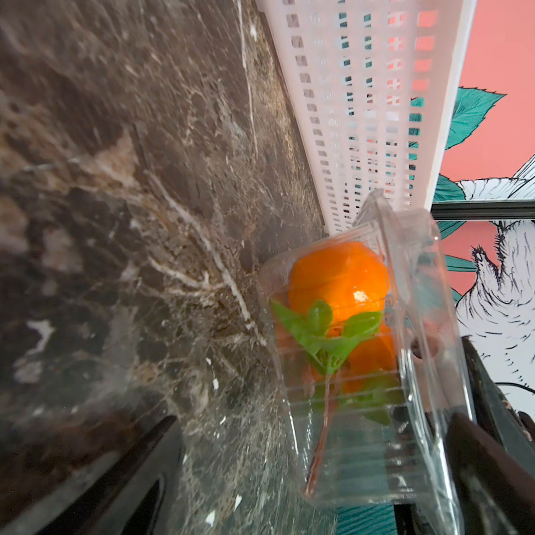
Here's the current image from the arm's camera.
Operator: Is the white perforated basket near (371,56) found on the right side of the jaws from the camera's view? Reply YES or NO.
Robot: YES
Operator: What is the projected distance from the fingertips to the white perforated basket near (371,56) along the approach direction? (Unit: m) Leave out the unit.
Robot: 0.142
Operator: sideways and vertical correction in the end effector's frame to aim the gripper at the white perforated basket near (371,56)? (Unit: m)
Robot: 0.035 right, then 0.108 up
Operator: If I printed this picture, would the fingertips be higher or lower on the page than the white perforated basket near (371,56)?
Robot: lower
